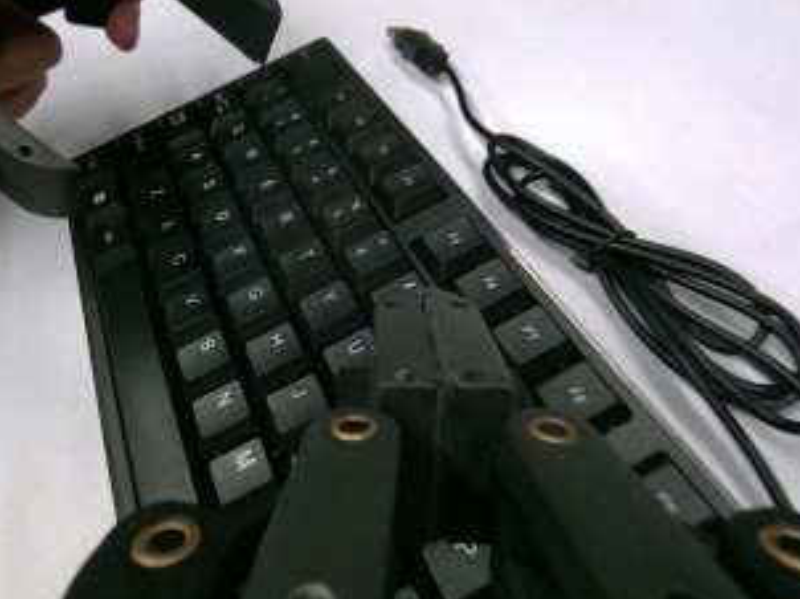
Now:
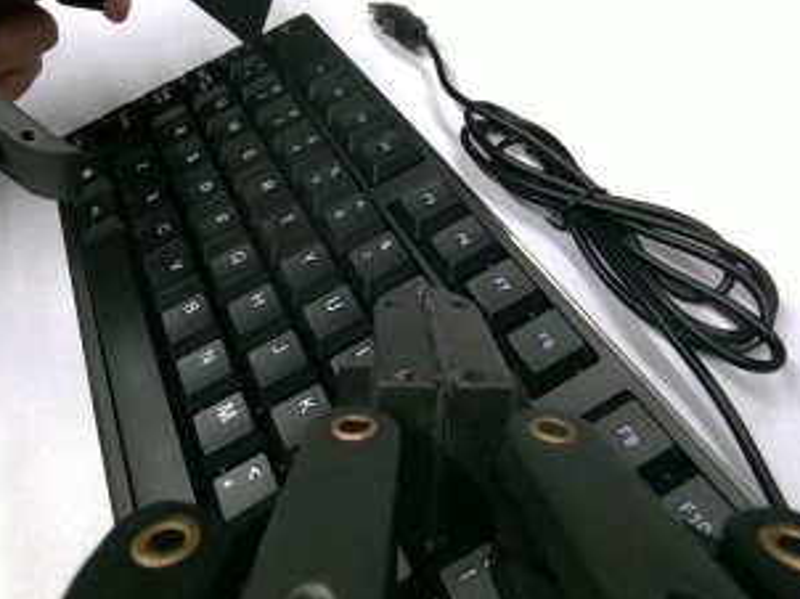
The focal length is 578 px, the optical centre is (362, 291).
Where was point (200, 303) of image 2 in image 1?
[216, 340]
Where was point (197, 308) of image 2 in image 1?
[213, 346]
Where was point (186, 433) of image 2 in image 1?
[202, 479]
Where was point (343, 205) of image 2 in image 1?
[364, 242]
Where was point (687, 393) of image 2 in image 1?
[722, 453]
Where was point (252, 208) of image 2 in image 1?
[271, 241]
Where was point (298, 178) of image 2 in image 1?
[317, 211]
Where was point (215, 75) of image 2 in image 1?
[233, 99]
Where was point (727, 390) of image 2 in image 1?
[760, 447]
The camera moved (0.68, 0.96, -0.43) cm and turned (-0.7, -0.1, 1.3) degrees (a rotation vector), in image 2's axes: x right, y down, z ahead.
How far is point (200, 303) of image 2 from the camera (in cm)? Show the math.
Match in image 1: (216, 340)
Lens distortion: small
With the camera's turn undone = (216, 340) rotated by (0.7, 0.1, -1.3) degrees = (218, 336)
Parallax in y = 336 − 303 = 33 px
Pixels from centre = 336 − 291 = 45 px
Depth = (focal length × move down − pixels from centre × move ahead) / parallax = (578 × 0.96 − 45 × (-0.43)) / 33 = (554.88 − (-19.35)) / 33 = 574.23 / 33 = 17.4 cm
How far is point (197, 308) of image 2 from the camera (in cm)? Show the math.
Match in image 1: (213, 346)
Lens distortion: small
With the camera's turn undone = (213, 346) rotated by (0.7, 0.1, -1.3) degrees = (215, 342)
Parallax in y = 342 − 308 = 34 px
Pixels from centre = 342 − 291 = 51 px
Depth = (focal length × move down − pixels from centre × move ahead) / parallax = (578 × 0.96 − 51 × (-0.43)) / 34 = (554.88 − (-21.93)) / 34 = 576.81 / 34 = 17.0 cm
